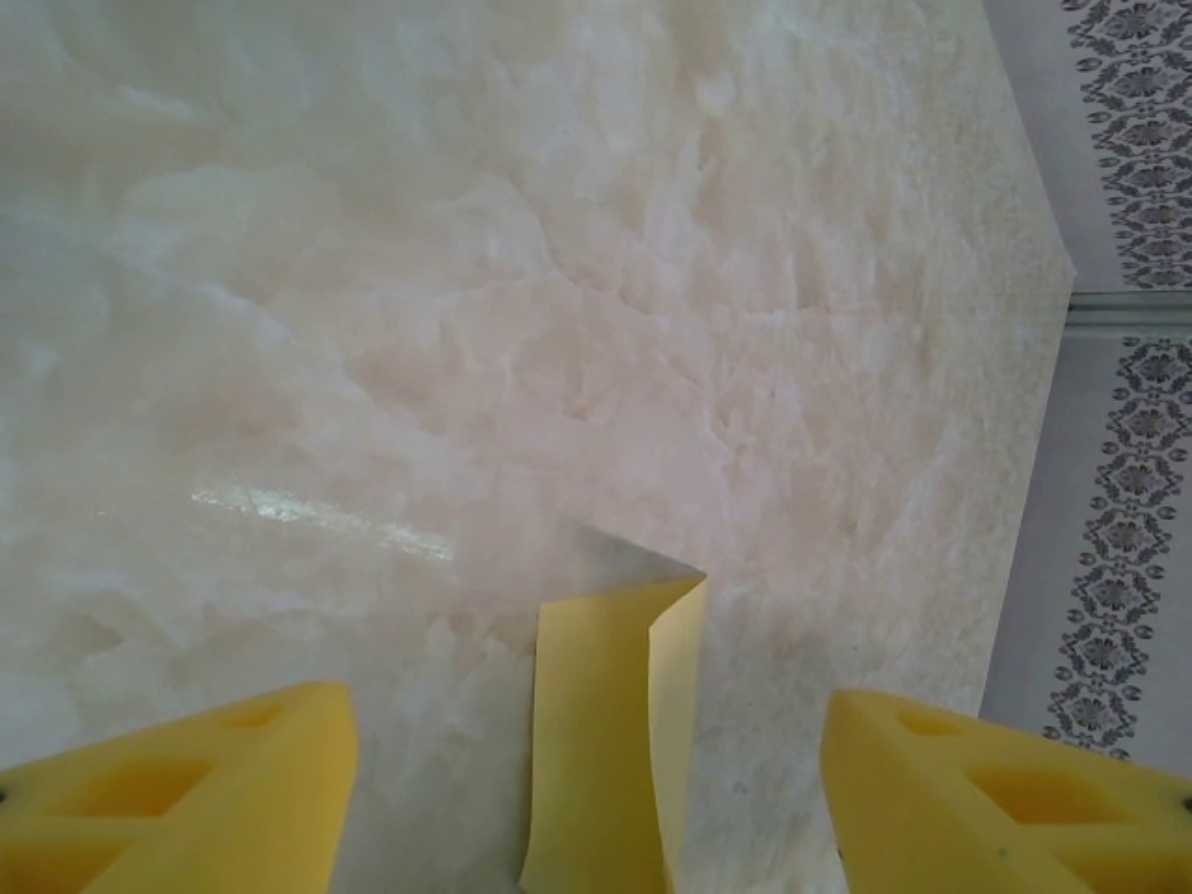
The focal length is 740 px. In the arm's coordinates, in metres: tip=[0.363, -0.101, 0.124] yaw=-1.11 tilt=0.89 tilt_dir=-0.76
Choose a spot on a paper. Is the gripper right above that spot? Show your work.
Paper: pixel (619, 652)
Spot straight below the gripper: (224, 546)
Offset right in the image ≈ 0.121 m
Offset up in the image ≈ -0.062 m
Image right, in the arm's axes = (cos(yaw), sin(yaw)) = (cos(-1.11), sin(-1.11)) = (0.445, -0.896)
Image up, in the arm's axes = (-sin(yaw), cos(yaw)) = (0.896, 0.445)
Move = offset right × image right + offset up × image up = 0.121 × (0.445, -0.896) + (-0.062) × (0.896, 0.445) = (-0.002, -0.136) m
New position = tip + move = (0.363, -0.101) + (-0.002, -0.136) = (0.361, -0.237) m
Distance to move = √((-0.002)² + (-0.136)²) = 0.136 m
Lined up (within 0.02 m)? 0.136 ≥ 0.02, so no
